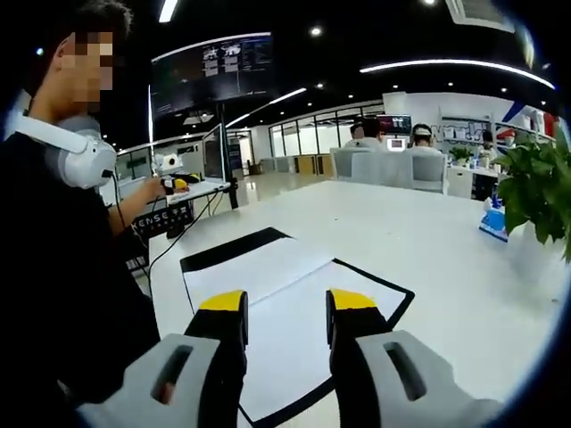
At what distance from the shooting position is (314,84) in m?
3.80

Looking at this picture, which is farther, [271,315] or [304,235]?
[304,235]

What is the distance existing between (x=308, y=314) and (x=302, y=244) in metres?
0.24

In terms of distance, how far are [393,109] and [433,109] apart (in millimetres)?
1163

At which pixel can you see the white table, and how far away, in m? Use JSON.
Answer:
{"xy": [428, 259], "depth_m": 0.330}

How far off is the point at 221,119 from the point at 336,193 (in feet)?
2.25

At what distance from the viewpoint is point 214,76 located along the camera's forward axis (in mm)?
620

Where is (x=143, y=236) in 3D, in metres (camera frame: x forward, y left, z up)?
(1.523, 1.482, -0.260)

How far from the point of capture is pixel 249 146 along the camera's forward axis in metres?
5.28

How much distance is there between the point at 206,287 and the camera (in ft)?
1.17

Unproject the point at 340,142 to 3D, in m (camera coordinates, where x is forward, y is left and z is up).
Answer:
(5.414, -1.671, 2.161)

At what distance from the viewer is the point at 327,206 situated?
790 millimetres

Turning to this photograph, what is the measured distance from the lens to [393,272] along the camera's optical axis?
1.067ft

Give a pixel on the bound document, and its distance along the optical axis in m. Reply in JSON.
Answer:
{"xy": [285, 299], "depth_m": 0.309}

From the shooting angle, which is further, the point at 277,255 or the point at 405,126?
the point at 405,126

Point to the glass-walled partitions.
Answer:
(303, 152)

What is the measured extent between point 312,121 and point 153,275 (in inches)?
226.10

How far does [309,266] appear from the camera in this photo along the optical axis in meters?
0.40

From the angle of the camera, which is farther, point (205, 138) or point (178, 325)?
point (205, 138)

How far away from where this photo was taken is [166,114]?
636mm
